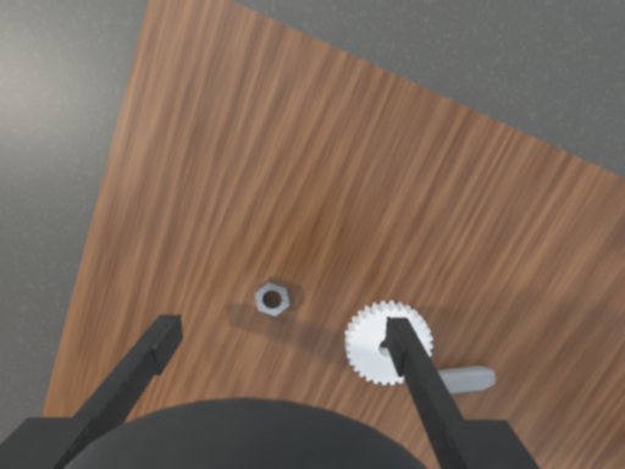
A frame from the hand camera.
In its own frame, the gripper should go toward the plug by 4 inches to the right and 2 inches down.
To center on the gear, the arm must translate right.
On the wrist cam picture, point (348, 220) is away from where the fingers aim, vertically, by 2 inches up.
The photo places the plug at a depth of 7 inches.
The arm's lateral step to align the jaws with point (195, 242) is 2 inches to the left.
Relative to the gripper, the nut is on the left.
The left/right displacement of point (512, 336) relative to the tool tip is 5 inches to the right.
